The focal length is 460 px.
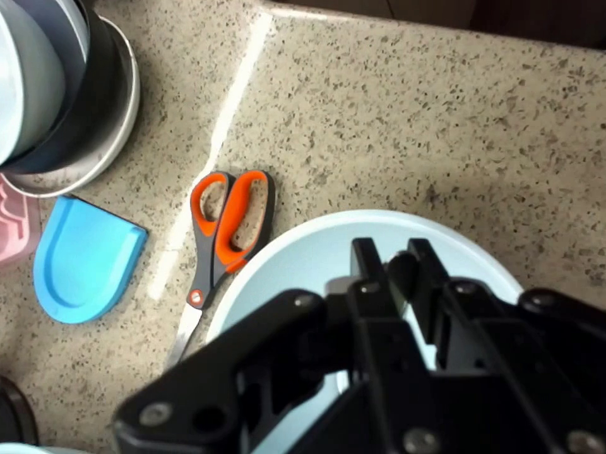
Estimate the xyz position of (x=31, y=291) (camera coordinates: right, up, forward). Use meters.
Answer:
(-0.253, -0.060, 0.436)

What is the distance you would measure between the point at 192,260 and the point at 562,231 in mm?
265

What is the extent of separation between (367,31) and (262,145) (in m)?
0.118

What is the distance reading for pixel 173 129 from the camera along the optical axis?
407mm

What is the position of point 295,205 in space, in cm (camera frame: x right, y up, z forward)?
(-0.6, 1.6, 34.7)

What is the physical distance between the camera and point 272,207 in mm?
349

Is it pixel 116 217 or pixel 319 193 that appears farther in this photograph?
pixel 116 217

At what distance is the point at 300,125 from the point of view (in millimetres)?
358

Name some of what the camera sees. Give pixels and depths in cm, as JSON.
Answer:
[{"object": "scissors", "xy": [225, 252], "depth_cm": 35.0}]

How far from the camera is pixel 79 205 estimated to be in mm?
426

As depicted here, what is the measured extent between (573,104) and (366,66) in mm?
142

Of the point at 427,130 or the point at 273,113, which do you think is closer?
the point at 427,130

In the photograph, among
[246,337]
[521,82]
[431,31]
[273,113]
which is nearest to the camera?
[246,337]

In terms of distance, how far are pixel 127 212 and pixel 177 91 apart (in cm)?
11.6

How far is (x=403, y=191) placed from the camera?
0.318 metres

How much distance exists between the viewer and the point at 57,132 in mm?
354

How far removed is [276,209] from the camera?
35.3 cm

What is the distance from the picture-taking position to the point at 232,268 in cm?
34.6
